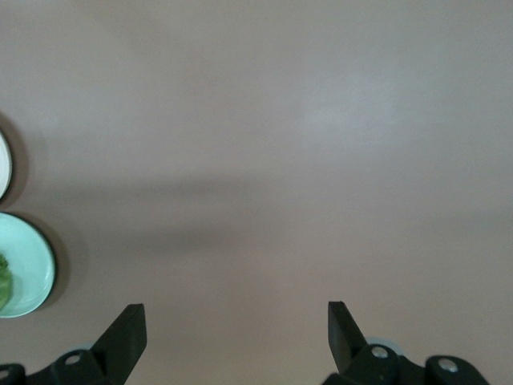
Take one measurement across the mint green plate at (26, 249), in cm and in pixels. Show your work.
Physical span ≈ 16.9 cm
Edge pixels: (27, 223), (27, 313)
Span in the image = 313 − 223 = 90 px
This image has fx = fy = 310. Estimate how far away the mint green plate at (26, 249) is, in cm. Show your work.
Depth = focal length × physical span ÷ span in the image = 310 × 16.9 ÷ 90 = 58.2 cm
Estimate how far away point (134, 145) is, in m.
0.525
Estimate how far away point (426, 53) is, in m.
0.474
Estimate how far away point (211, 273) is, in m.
0.558
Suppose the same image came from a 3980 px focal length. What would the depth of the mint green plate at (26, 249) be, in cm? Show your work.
Depth = focal length × physical span ÷ span in the image = 3980 × 16.9 ÷ 90 = 747.4 cm
